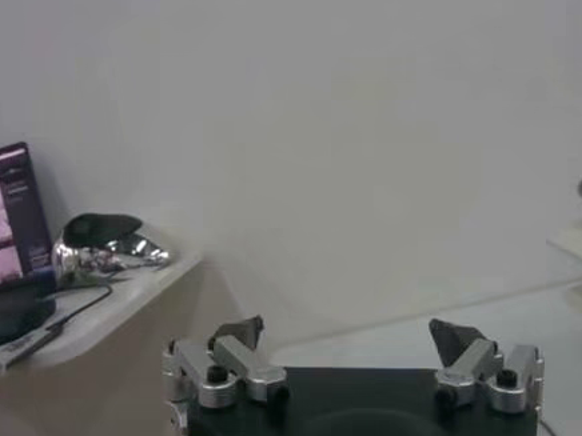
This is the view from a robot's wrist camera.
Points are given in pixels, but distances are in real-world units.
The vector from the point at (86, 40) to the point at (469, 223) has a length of 69 centimeters.
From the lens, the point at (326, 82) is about 68 centimeters away.
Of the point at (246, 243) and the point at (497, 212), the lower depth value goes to the point at (497, 212).
